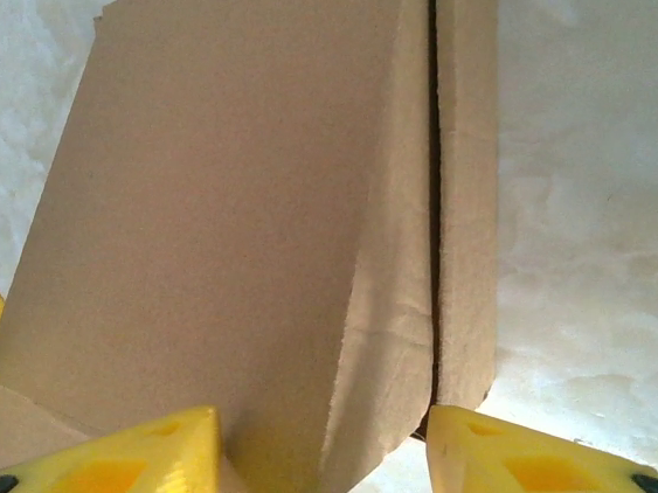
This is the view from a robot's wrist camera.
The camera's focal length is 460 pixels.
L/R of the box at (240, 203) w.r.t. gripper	left
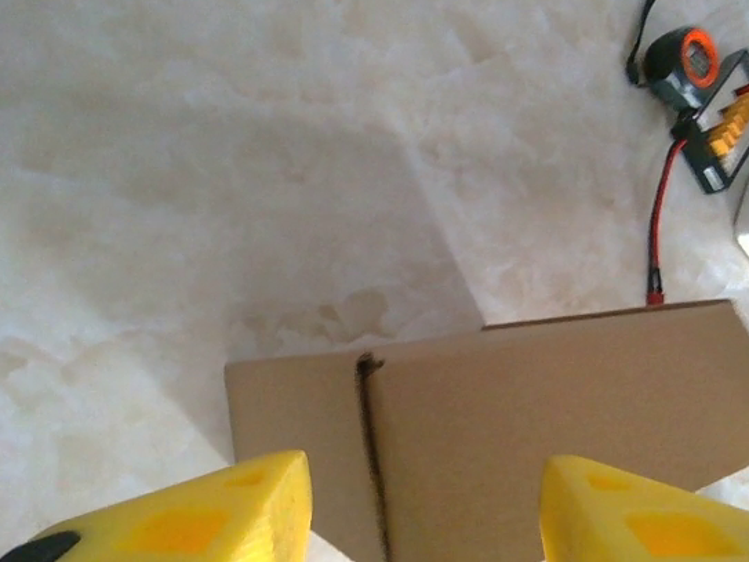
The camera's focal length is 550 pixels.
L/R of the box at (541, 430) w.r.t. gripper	right
